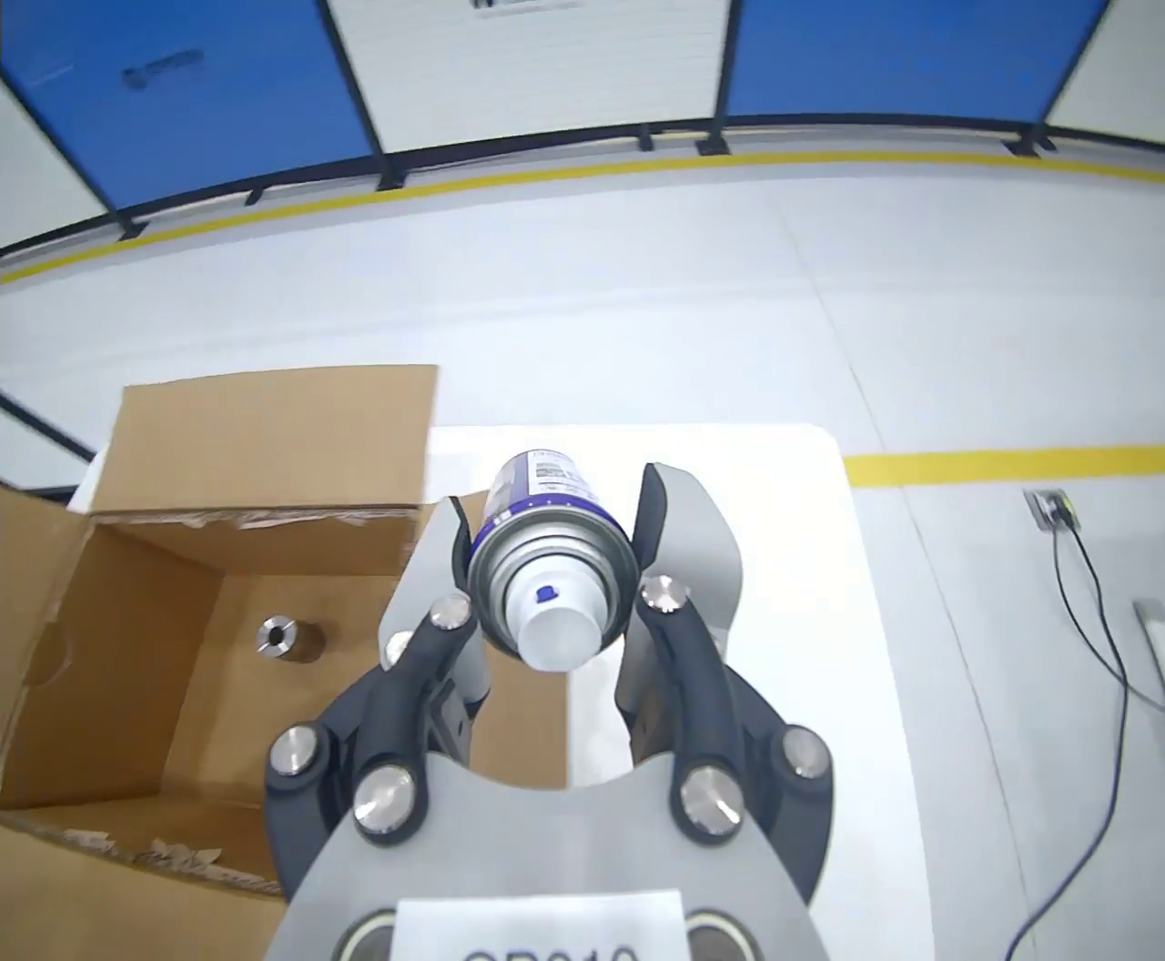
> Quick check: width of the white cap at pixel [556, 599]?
2.1 centimeters or so.
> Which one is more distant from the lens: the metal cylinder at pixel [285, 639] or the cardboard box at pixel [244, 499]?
The metal cylinder, it's more distant.
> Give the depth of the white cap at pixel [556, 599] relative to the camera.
It's 8.9 centimeters away.
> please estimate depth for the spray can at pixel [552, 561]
It's 9.8 centimeters away.
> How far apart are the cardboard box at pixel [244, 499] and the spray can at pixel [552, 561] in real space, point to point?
32.6 centimeters
